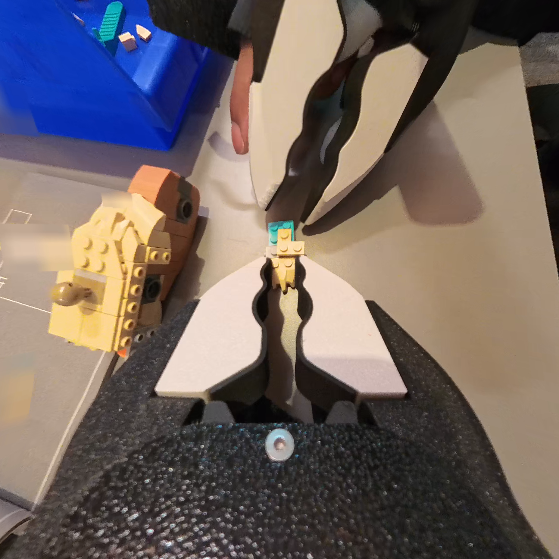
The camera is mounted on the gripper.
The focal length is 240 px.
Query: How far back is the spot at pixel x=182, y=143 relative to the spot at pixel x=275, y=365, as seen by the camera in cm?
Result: 4.9 cm.
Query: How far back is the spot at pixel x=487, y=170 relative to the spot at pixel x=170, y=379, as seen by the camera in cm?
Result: 9.4 cm.
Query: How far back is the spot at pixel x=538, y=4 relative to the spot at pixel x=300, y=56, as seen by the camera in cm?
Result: 7.1 cm.
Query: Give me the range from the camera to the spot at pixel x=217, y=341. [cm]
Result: 7.7 cm.
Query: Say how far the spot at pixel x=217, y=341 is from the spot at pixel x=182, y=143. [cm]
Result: 17.6 cm.
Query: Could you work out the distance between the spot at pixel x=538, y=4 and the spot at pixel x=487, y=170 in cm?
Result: 13.1 cm.
